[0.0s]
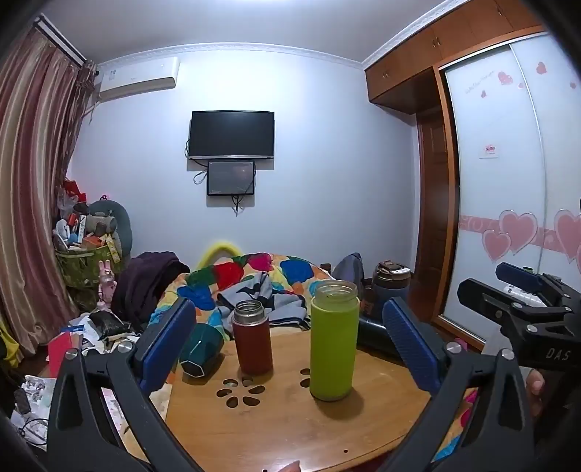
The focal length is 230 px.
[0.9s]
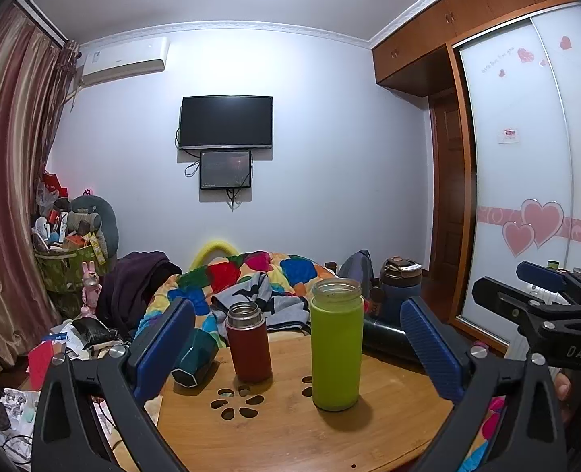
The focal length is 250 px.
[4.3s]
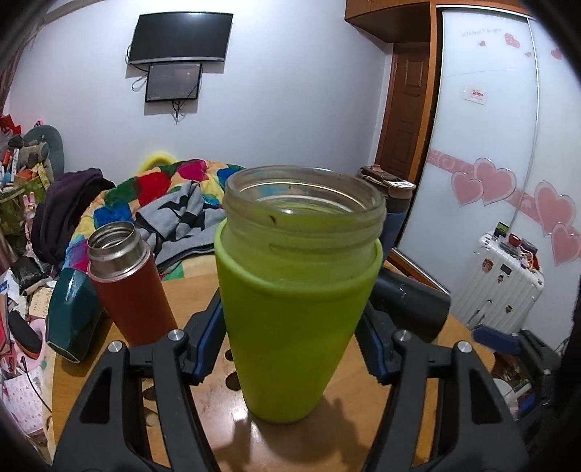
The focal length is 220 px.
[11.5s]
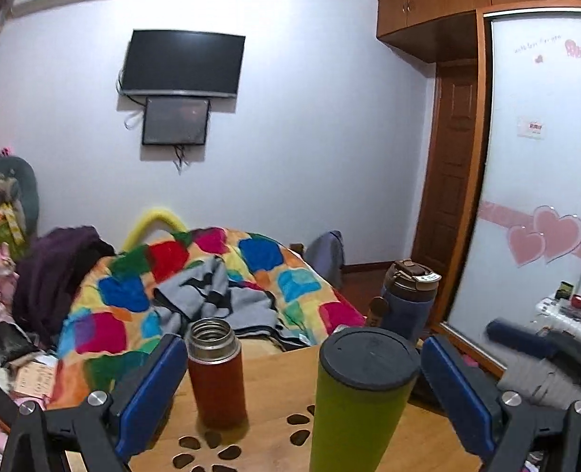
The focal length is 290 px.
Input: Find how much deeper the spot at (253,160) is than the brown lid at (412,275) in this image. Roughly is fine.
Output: about 5 feet
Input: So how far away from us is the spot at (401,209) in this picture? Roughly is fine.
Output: about 8 feet
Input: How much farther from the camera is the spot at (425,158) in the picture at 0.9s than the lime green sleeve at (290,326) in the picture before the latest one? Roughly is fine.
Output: 8 feet
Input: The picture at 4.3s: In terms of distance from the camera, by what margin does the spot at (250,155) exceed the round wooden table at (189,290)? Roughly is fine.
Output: about 5 feet
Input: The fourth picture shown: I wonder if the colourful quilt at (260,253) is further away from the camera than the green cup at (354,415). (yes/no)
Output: yes
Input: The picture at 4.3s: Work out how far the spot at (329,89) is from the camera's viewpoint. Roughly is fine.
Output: about 6 feet
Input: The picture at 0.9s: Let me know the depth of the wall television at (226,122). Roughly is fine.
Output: about 6 feet
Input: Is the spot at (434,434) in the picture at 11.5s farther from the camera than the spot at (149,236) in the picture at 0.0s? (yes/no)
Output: no
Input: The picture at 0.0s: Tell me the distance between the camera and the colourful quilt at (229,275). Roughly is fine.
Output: about 3 feet
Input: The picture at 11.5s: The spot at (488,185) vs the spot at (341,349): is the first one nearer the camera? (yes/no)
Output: no
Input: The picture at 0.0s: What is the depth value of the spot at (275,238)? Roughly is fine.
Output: about 7 feet
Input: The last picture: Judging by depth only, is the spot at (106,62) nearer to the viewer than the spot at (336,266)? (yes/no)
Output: yes
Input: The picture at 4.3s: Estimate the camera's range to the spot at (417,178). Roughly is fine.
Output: about 4 feet
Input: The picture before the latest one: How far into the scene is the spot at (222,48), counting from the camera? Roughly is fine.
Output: about 4 feet
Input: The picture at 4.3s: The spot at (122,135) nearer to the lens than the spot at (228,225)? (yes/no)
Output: no
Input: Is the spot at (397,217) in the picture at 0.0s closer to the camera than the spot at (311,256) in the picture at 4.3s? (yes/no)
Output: no
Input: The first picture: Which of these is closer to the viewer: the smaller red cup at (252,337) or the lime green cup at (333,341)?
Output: the lime green cup
